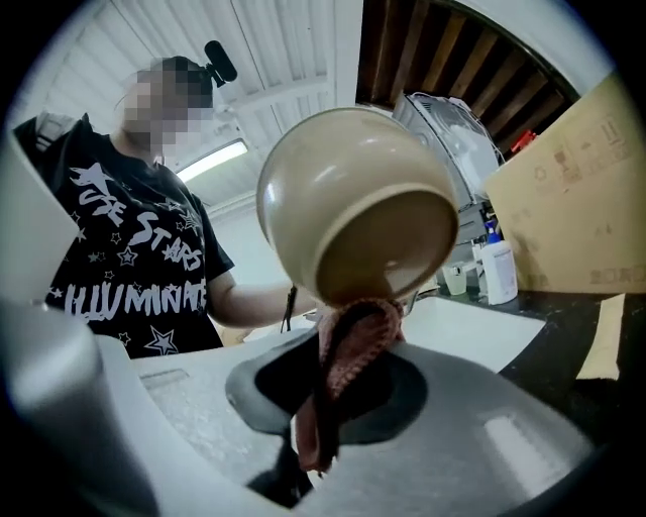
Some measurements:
From this vantage point, how far off is point 241,142?
4.4ft
What's the depth to point 244,132?
4.8ft
I want to know how far point 244,132 is from point 362,365.
7.7ft
distance from point 460,318 to point 200,188?
11.2ft
Estimate the camera's range to point 211,199.
8.2ft
Which one is farther, camera-wise: point 460,318 or point 200,188?
point 200,188
So how far away from us is point 257,236 in this picture?
9.0ft
